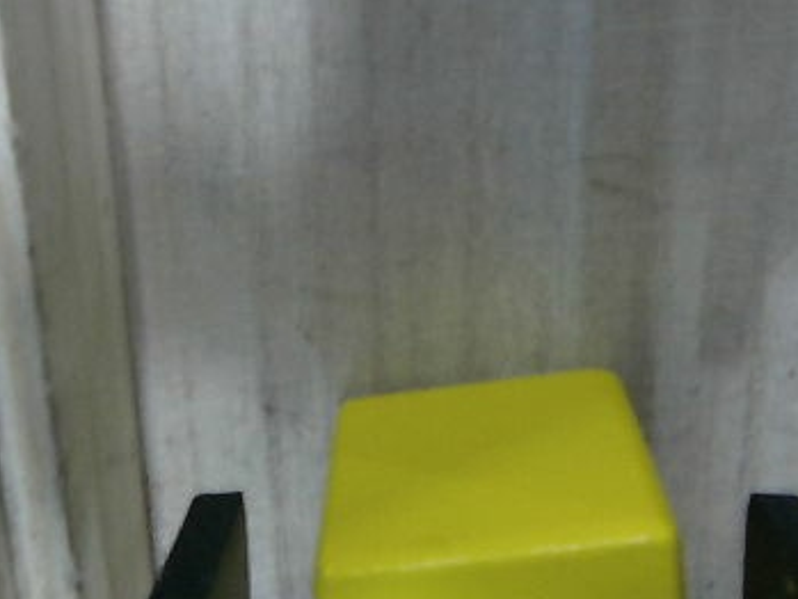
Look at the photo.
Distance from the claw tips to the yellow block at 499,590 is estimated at 26 millimeters.
